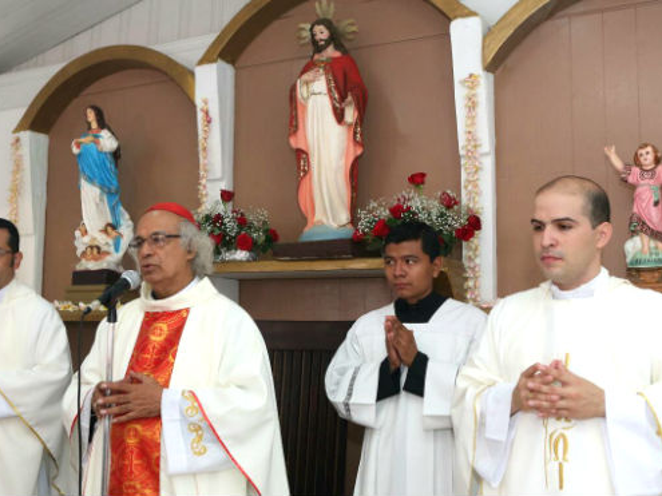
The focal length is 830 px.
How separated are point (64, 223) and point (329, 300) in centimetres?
288

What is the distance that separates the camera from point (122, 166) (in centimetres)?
724

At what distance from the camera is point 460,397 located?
3.54 m

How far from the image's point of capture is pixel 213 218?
5907 millimetres

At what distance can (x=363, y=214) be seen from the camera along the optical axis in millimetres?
5528

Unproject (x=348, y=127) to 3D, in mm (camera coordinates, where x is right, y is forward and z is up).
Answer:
(122, 5854, 846)

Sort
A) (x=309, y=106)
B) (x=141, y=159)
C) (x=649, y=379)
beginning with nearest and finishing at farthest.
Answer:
(x=649, y=379)
(x=309, y=106)
(x=141, y=159)

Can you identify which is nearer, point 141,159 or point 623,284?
point 623,284

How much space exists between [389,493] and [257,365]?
44.3 inches

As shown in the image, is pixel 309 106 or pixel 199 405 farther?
pixel 309 106

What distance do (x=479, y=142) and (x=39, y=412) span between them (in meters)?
3.27

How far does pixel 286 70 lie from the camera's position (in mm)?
6606

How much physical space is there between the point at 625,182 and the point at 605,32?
3.38 ft

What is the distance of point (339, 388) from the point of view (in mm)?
4382

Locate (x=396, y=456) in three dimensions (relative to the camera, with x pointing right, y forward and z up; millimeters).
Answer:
(333, 4246, -1062)

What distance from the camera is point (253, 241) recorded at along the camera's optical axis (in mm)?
5885

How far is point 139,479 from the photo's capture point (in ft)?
11.8

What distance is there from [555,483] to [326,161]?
3216mm

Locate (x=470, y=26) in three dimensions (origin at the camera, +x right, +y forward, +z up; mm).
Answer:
(941, 5667, 1504)

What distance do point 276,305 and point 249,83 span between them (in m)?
1.82

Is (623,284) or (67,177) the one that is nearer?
(623,284)

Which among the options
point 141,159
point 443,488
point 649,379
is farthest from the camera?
point 141,159

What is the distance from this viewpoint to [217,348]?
3738 millimetres
